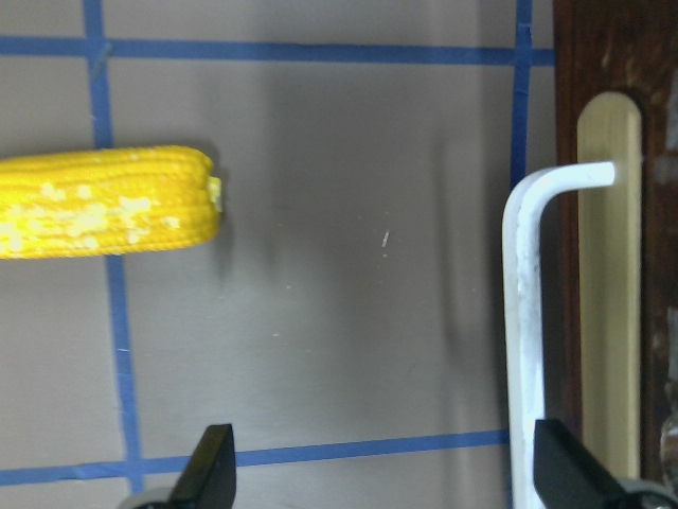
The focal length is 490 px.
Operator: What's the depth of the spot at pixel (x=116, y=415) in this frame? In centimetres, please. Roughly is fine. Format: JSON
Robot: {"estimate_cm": 29}
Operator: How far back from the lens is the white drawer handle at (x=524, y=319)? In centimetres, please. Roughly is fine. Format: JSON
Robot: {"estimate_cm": 16}
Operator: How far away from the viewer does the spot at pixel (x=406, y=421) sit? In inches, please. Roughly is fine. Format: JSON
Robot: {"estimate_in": 12}
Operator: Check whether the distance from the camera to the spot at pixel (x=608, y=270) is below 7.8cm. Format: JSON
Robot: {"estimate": false}
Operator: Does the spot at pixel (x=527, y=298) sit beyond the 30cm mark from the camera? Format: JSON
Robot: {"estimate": false}
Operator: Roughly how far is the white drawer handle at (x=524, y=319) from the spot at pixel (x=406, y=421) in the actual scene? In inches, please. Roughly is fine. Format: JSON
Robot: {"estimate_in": 7}
